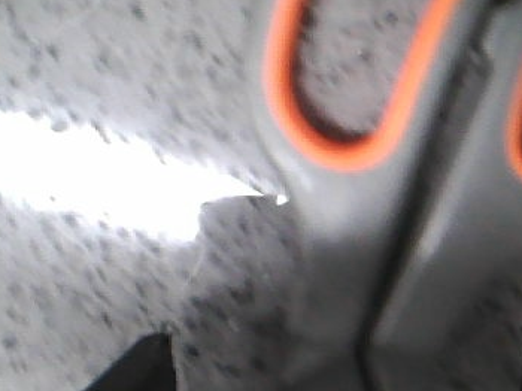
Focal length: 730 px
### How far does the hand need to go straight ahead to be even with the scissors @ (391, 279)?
13mm.

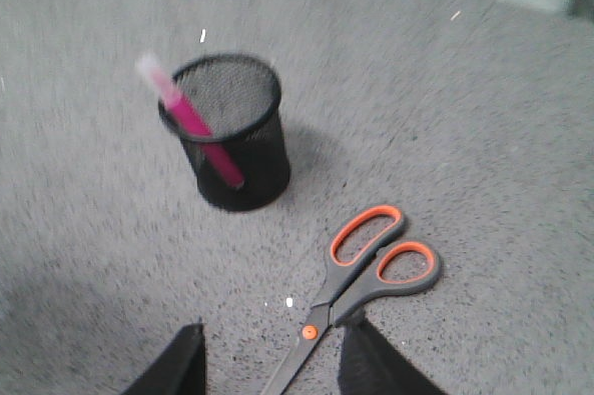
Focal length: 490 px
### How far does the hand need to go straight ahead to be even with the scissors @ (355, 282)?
220mm.

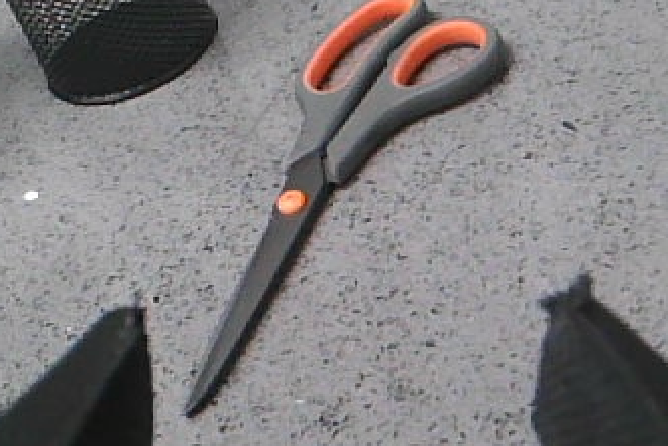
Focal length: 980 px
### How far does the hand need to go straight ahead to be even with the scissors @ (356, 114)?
247mm.

